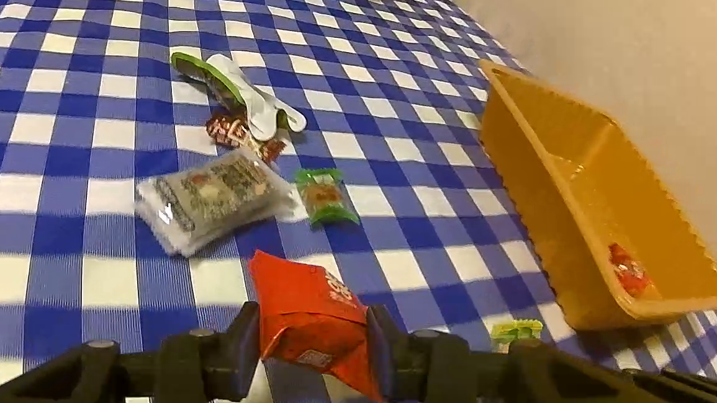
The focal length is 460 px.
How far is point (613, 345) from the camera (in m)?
0.278
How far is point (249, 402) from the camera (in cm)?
18.7
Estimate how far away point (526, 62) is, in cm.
63.8
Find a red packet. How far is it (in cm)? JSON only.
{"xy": [313, 324], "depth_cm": 13.9}
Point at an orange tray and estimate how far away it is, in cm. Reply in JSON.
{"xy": [575, 159], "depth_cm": 46.1}
